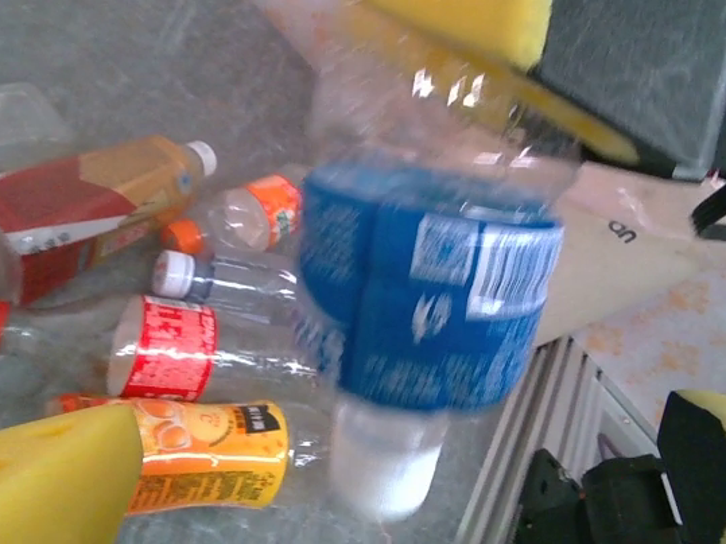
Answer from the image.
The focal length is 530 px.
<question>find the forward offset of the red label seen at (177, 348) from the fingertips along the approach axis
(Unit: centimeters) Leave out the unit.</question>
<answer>17.5</answer>
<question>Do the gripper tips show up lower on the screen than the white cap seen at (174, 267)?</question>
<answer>yes</answer>
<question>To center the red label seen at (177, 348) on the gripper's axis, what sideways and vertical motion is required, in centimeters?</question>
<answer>12.9 left, 12.9 down</answer>
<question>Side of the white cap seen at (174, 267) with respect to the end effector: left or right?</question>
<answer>left</answer>
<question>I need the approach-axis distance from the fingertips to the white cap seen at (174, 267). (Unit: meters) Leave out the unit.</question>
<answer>0.239</answer>
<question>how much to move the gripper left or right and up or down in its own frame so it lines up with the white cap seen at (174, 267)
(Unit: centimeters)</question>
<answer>15.3 left, 11.3 down</answer>
